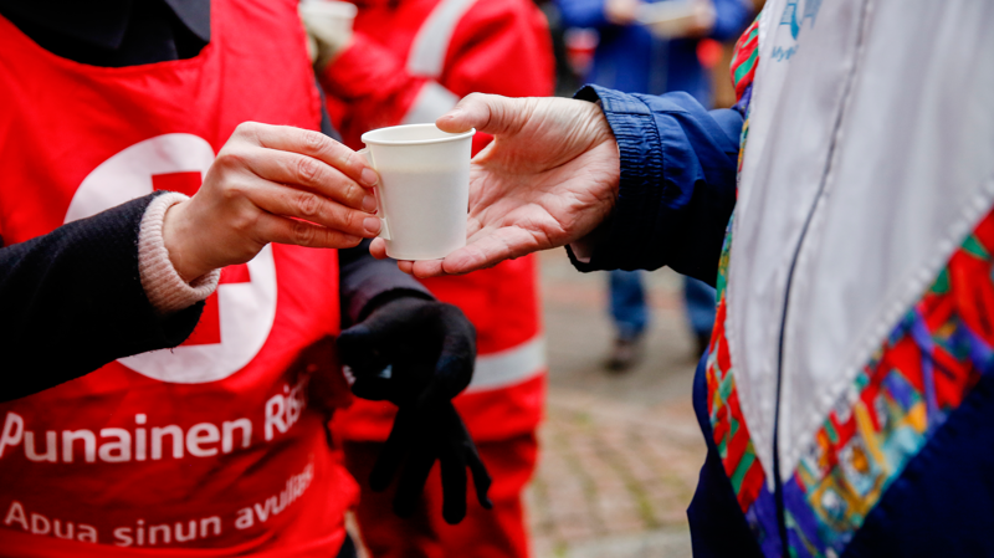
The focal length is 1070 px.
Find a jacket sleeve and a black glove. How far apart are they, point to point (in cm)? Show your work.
Jacket sleeve: pixel (666, 183), depth ≈ 75.8 cm
Black glove: pixel (420, 394), depth ≈ 82.3 cm
Difference across the image ≈ 23.7 cm
Depth difference = 82.3 − 75.8 = 6.5 cm
Total distance = √(difference across the image² + depth difference²) = √(23.7² + 6.5²) = 24.6 cm
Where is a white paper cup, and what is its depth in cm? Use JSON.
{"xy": [421, 188], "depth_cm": 69.8}
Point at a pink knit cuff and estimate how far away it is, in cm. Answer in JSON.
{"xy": [163, 267], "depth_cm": 64.5}
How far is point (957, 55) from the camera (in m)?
0.517
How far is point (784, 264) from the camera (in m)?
0.586
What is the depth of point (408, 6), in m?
1.203
